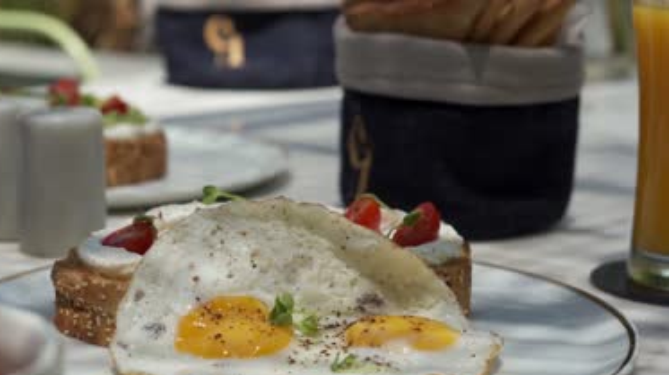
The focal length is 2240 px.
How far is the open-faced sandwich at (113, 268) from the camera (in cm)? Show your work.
Endpoints: (51, 282), (468, 244)
True size ≈ 17.0 cm
Size in the image = √((468 − 51)² + (282 − 244)²) = 419 px
Distance from the camera = focal length × true size / size in the image = 2240 × 17.0 / 419 = 90.9 cm
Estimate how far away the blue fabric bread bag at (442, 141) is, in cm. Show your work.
Endpoints: (341, 127), (577, 127)
True size ≈ 11.4 cm
Size in the image = 577 − 341 = 236 px
Distance from the camera = focal length × true size / size in the image = 2240 × 11.4 / 236 = 108.2 cm
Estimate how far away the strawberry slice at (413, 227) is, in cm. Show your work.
Endpoints: (393, 232), (439, 232)
True size ≈ 1.9 cm
Size in the image = 439 − 393 = 46 px
Distance from the camera = focal length × true size / size in the image = 2240 × 1.9 / 46 = 92.5 cm
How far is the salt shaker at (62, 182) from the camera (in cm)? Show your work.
Endpoints: (61, 108), (61, 257)
True size ≈ 6.9 cm
Size in the image = 257 − 108 = 149 px
Distance from the camera = focal length × true size / size in the image = 2240 × 6.9 / 149 = 103.7 cm
